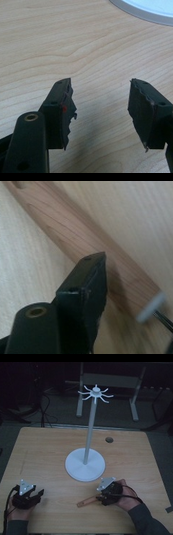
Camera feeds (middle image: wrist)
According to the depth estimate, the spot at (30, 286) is 14.0 cm from the camera.
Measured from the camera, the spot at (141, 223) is 14.6 cm away.
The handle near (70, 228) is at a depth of 12.6 cm.
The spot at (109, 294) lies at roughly 12.5 cm from the camera.
